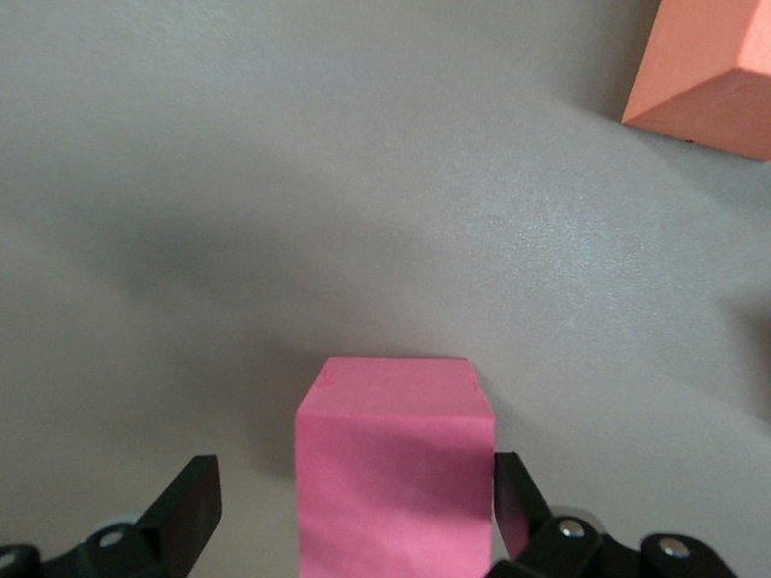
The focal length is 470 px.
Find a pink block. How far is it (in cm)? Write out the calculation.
Location: (394, 444)
Edges: (296, 467), (493, 467)
Apparent size = 493 − 296 = 197 px
Physical size ≈ 5.6 cm
Depth = focal length × physical size / apparent size = 470 × 5.6 / 197 = 13.4 cm
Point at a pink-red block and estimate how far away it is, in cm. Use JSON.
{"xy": [702, 84], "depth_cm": 13.3}
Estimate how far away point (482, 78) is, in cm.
17.8
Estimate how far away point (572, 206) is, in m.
0.18
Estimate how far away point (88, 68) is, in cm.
18.1
